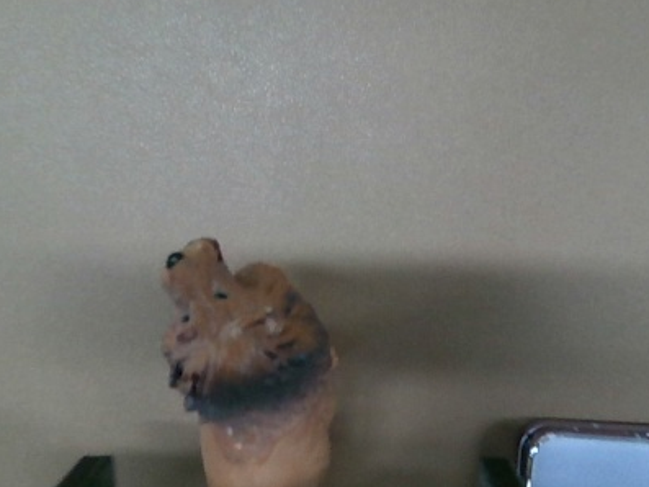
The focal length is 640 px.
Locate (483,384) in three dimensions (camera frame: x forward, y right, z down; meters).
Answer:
(0.192, 0.048, 0.043)

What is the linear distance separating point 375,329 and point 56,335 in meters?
0.097

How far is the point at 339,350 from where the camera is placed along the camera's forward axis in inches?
7.54

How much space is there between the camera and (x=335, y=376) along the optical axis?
19.2 centimetres

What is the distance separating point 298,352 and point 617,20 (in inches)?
5.44

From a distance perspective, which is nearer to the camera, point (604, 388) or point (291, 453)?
point (291, 453)

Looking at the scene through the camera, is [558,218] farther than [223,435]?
Yes

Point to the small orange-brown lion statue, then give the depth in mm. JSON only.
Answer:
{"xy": [252, 409], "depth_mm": 127}

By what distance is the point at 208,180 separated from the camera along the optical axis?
0.189 metres

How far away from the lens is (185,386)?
4.93 inches

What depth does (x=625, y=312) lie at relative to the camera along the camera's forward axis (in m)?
0.189

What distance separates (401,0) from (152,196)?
93 millimetres

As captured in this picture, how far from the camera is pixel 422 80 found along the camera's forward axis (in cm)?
18.5

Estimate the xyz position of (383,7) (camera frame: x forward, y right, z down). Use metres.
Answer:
(0.183, 0.017, -0.069)

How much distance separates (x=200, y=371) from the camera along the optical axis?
4.85 inches

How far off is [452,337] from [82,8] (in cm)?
14.6

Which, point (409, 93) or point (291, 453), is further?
point (409, 93)

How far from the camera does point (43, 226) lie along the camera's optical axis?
0.191 m
